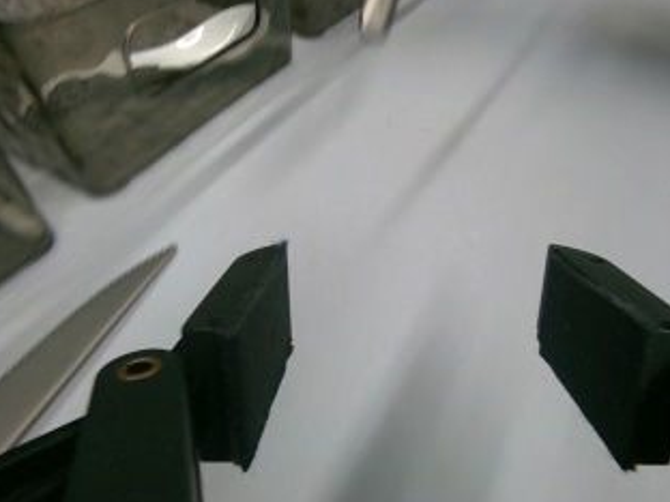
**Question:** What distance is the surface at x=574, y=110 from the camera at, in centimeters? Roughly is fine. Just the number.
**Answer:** 27

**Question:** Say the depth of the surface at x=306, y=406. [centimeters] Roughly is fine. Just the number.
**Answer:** 16

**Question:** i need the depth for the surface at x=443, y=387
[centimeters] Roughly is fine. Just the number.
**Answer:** 16

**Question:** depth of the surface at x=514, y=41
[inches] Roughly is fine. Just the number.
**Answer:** 13

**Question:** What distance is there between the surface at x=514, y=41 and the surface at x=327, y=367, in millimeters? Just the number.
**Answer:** 279

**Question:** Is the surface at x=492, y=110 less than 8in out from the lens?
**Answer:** no

